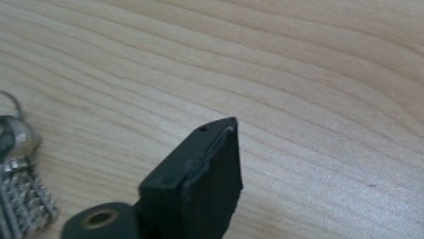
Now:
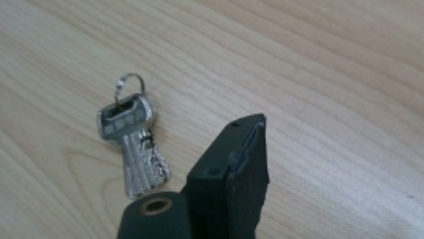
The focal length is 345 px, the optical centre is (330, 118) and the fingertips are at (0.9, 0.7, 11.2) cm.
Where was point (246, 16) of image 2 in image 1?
[150, 6]
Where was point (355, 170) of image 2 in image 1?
[297, 164]
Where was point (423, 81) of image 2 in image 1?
[369, 46]
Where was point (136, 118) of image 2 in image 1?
[2, 147]
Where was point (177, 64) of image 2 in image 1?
[66, 72]
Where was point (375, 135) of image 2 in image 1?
[319, 117]
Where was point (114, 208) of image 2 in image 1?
out of view
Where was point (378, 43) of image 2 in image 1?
[311, 12]
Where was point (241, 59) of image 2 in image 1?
[146, 55]
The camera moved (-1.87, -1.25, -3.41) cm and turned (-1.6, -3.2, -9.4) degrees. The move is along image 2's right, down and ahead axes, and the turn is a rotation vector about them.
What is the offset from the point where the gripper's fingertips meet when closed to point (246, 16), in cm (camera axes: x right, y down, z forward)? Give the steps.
Same point in image 1: (150, 6)
Lens distortion: small
With the camera's turn undone = (150, 6) rotated by (1.6, 3.2, 9.4) degrees = (193, -28)
Disparity in x = 193 - 246 = -53 px
Pixels from centre = 193 - 330 = -137 px
Depth = (focal length * move right - pixels from centre * move ahead) / disparity = (345 * (-1.87) - (-137) * (-3.41)) / (-53) = (-645.15 - 467.17) / (-53) = -1112.32 / (-53) = 21.0 cm
Right of the camera = (x - centre x) * depth / focal length = (246 - 330) * 21.0 / 345 = -5.1 cm
Down from the camera = (y - centre y) * depth / focal length = (16 - 118) * 21.0 / 345 = -6.2 cm
From the fingertips = (right, down, depth) - fingertips = (-5.1, -6.2, 21.0) - (0.9, 0.7, 11.2) = (-6.0, -6.9, 9.8) cm
Between the fingers? no
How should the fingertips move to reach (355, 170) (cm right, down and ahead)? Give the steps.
Same point in image 1: (297, 164)
Lens distortion: small
With the camera's turn undone = (297, 164) rotated by (1.6, 3.2, 9.4) degrees = (310, 150)
Disparity in x = 310 - 355 = -45 px
Pixels from centre = 310 - 330 = -20 px
Depth = (focal length * move right - pixels from centre * move ahead) / disparity = (345 * (-1.87) - (-20) * (-3.41)) / (-45) = (-645.15 - 68.2) / (-45) = -713.35 / (-45) = 15.9 cm
Right of the camera = (x - centre x) * depth / focal length = (355 - 330) * 15.9 / 345 = 1.2 cm
Down from the camera = (y - centre y) * depth / focal length = (170 - 118) * 15.9 / 345 = 2.4 cm
From the fingertips = (right, down, depth) - fingertips = (1.2, 2.4, 15.9) - (0.9, 0.7, 11.2) = (0.3, 1.7, 4.7) cm
Between the fingers? no
